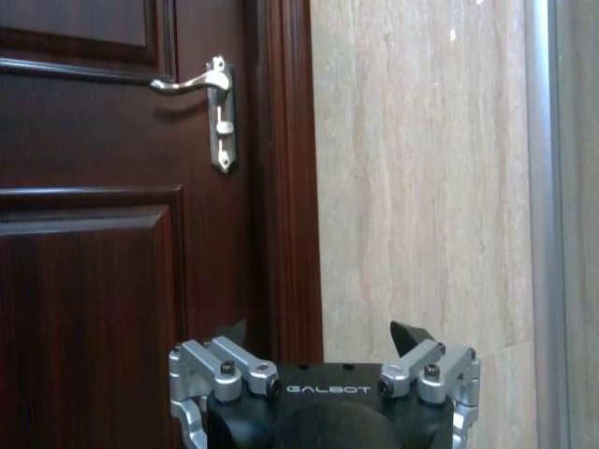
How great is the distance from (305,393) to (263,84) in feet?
1.311

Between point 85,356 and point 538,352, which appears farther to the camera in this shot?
point 538,352

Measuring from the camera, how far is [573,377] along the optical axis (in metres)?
0.586

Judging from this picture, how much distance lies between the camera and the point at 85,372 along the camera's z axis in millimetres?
440

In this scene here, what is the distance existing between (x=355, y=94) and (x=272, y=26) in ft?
0.486

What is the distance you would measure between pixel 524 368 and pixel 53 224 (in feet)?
2.769

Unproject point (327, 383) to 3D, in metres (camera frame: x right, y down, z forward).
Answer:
(0.010, 0.051, 0.130)

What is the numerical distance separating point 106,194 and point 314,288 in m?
0.327

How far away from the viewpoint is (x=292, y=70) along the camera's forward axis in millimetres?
437

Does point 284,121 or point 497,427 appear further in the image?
point 497,427

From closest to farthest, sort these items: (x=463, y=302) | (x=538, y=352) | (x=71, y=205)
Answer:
(x=71, y=205) < (x=463, y=302) < (x=538, y=352)

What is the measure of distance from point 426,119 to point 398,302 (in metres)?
0.245

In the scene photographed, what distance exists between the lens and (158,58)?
477 mm

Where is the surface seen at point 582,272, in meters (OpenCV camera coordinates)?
(0.603, 0.078, 0.655)

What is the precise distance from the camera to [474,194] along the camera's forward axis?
0.568 m

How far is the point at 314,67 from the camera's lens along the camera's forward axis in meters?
0.465

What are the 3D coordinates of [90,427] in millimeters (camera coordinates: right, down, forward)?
(-313, 222, 441)

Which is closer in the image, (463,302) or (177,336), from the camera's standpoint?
(177,336)

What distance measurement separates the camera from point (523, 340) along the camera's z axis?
60.5 centimetres

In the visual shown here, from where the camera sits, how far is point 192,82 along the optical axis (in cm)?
45.1

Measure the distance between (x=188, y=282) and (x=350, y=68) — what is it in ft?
1.194

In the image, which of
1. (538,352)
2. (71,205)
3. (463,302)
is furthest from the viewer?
(538,352)

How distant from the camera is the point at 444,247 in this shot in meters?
0.542
